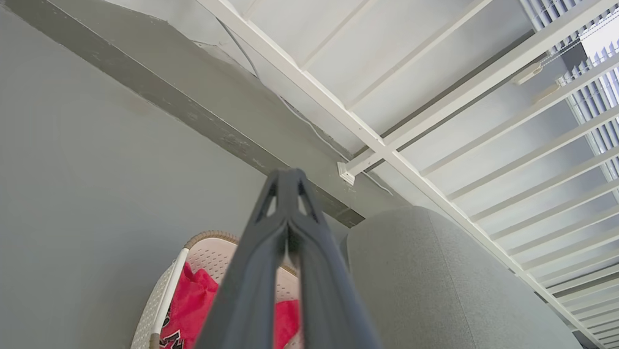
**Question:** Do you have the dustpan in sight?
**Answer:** no

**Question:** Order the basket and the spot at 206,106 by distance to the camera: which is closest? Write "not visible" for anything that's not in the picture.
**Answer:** basket

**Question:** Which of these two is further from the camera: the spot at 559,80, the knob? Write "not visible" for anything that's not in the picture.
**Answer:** not visible

